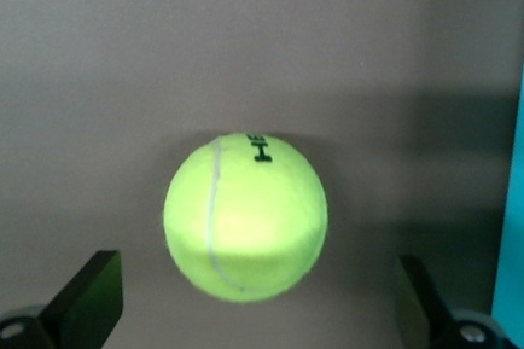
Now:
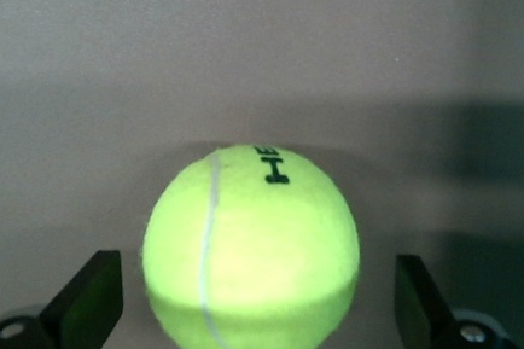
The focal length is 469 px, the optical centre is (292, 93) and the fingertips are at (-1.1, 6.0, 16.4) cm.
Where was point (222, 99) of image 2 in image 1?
[222, 97]
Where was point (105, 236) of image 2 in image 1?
[130, 206]
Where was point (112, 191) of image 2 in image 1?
[136, 170]
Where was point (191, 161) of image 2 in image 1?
[198, 145]
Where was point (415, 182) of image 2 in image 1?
[377, 162]
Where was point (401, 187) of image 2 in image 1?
[365, 166]
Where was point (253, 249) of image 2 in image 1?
[244, 209]
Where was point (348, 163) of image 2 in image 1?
[323, 147]
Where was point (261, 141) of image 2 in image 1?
[252, 130]
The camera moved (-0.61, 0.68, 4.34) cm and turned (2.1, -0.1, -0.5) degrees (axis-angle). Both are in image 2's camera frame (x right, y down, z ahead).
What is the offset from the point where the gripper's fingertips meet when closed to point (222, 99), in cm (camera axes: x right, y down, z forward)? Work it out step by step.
In image 1: (222, 97)
Lens distortion: small, but the shift is too small to rely on once the turn is undone
Estimated depth ≈ 17.2 cm
Right of the camera = (x − centre x) × depth ÷ focal length = (222 − 292) × 17.2 ÷ 469 = -2.6 cm
Down from the camera = (y − centre y) × depth ÷ focal length = (99 − 93) × 17.2 ÷ 469 = 0.2 cm
Offset = (right, down, depth) − fingertips = (-2.6, 0.2, 17.2) − (-1.1, 6.0, 16.4) = (-1.5, -5.8, 0.8) cm
If I closed now, would that point be between the fingertips? no
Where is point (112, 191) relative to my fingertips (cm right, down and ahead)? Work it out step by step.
In image 1: (136, 170)
Lens distortion: small
Without the rotation = (136, 170) rotated by (-2.1, 0.1, 0.5) degrees = (135, 186)
Disparity in x = 135 − 112 = 23 px
Pixels from centre = 135 − 292 = -157 px
Depth = (focal length × move right − pixels from centre × move ahead) ÷ disparity = (469 × (-0.61) − (-157) × 4.34) ÷ 23 = (-286.09 − (-681.38)) ÷ 23 = 395.29 ÷ 23 = 17.2 cm
Right of the camera = (x − centre x) × depth ÷ focal length = (112 − 292) × 17.2 ÷ 469 = -6.6 cm
Down from the camera = (y − centre y) × depth ÷ focal length = (191 − 93) × 17.2 ÷ 469 = 3.6 cm
Offset = (right, down, depth) − fingertips = (-6.6, 3.6, 17.2) − (-1.1, 6.0, 16.4) = (-5.5, -2.4, 0.8) cm
If I closed now, would that point be between the fingertips? no
